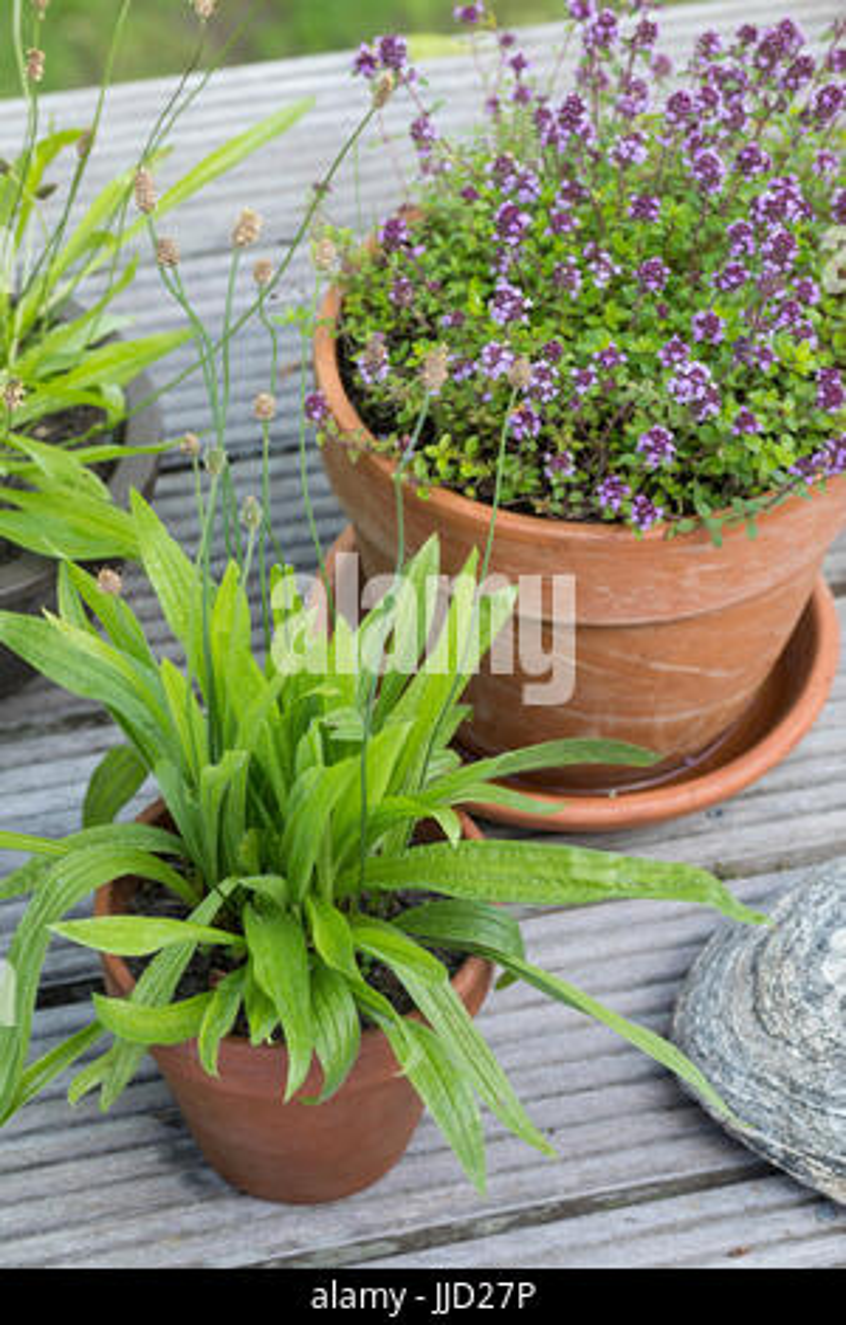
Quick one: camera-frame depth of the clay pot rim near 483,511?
Approximately 983 millimetres.
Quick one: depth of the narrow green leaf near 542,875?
Approximately 893 millimetres.
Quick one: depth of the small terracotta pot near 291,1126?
Approximately 924 millimetres.
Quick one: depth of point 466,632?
Approximately 917 millimetres.
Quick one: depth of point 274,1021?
Approximately 882 millimetres.
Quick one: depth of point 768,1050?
Approximately 969 millimetres.
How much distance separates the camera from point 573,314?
Approximately 1026 millimetres.
